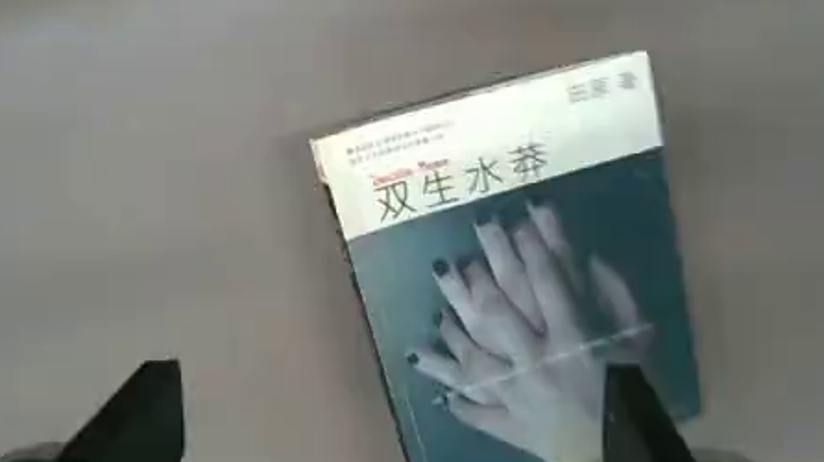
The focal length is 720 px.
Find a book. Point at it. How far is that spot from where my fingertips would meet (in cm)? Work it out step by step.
Where the fingertips would meet: pixel (397, 374), depth ≈ 15.6 cm
Book: pixel (503, 215), depth ≈ 35.1 cm
Ahead = object depth - fingertip depth = 35.1 - 15.6 = 19.5 cm
Right of the fingertips ≈ 4.1 cm
Down from the fingertips ≈ -1.5 cm
Total distance = √(ahead² + right² + down²) = √(19.5² + 4.1² + (-1.5)²) = 20.0 cm
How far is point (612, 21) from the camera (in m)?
0.355
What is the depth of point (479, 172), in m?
0.344
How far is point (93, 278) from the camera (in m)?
0.379
